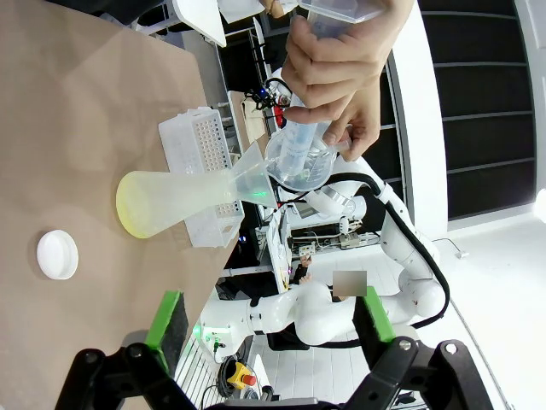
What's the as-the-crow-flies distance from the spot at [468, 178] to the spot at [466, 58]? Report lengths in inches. About 74.5 in.
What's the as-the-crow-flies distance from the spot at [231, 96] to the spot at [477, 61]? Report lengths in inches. About 162.5 in.
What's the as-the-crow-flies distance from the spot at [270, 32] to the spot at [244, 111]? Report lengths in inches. About 114.5 in.
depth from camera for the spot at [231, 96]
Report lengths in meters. Around 1.693 m.
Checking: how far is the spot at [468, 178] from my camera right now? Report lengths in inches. Approximately 167.4 in.
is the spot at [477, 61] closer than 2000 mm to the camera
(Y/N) N
